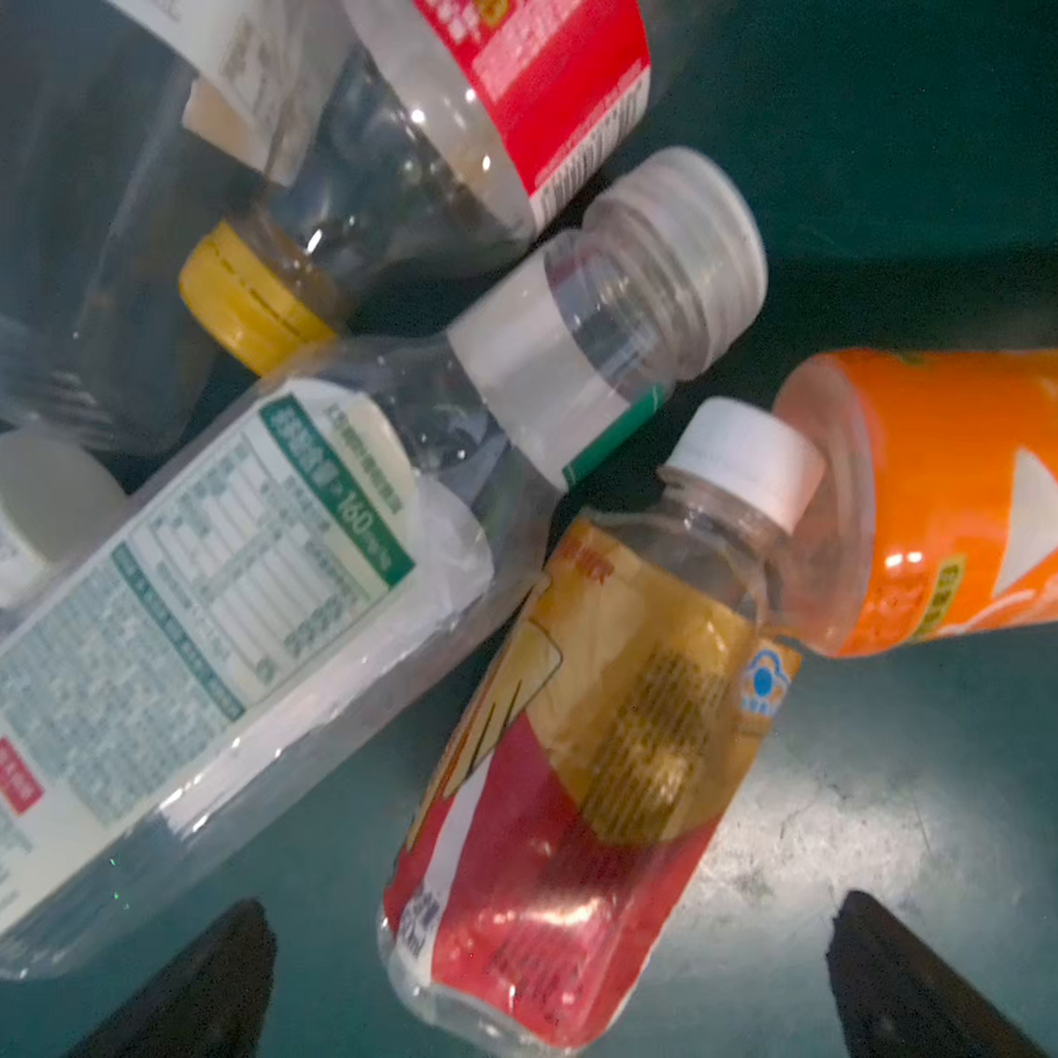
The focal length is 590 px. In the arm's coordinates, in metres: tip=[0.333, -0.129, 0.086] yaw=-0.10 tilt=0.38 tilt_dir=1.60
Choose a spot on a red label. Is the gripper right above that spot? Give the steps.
Red label: at (21, 791)
Where the gripper would land: (546, 862)
Offset right in the image ≈ -0.095 m
Offset up in the image ≈ 0.014 m
Image right, in the arm's axes = (cos(yaw), sin(yaw)) = (cos(-0.10), sin(-0.10)) = (0.995, -0.100)
Image up, in the arm's axes = (-sin(yaw), cos(yaw)) = (0.100, 0.995)
Move = offset right × image right + offset up × image up = -0.095 × (0.995, -0.100) + 0.014 × (0.100, 0.995) = (-0.093, 0.023) m
New position = tip + move = (0.333, -0.129) + (-0.093, 0.023) = (0.240, -0.106) m
Distance to move = √((-0.093)² + 0.023²) = 0.096 m
Lined up (within 0.02 m)? 0.096 ≥ 0.02, so no
